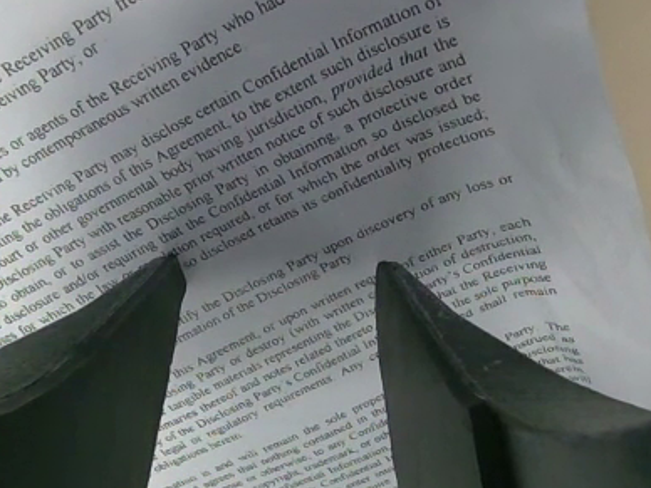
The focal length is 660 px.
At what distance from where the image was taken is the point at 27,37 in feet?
0.394

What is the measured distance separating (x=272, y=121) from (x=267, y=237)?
2.8 cm

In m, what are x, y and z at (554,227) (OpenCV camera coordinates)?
(0.054, -0.004, 0.157)

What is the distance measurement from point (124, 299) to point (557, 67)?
0.099 m

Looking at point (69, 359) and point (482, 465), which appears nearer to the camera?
point (482, 465)

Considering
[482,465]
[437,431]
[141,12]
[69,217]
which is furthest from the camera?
[69,217]

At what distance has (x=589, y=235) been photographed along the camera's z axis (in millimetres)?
160

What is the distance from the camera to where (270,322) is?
162mm

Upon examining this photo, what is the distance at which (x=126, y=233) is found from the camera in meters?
0.145

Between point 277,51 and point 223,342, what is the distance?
74mm

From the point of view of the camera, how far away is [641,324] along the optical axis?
0.176 m

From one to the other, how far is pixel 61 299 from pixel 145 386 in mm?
44

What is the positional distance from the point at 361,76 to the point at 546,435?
0.315ft

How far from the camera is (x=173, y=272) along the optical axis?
0.144m

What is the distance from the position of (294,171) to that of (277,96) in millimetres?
17

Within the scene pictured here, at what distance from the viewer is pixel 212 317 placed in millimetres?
160

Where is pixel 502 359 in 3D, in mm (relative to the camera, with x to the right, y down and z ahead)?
(24, 16, 91)

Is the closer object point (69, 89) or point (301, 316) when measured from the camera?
point (69, 89)

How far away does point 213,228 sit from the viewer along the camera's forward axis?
14.7 centimetres

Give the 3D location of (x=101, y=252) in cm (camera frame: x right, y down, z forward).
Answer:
(-5.1, 0.2, 14.7)

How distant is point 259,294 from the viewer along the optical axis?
0.517 feet

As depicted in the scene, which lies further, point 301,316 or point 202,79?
point 301,316

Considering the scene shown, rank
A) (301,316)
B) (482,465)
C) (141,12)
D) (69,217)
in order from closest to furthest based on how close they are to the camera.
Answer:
(482,465)
(141,12)
(69,217)
(301,316)
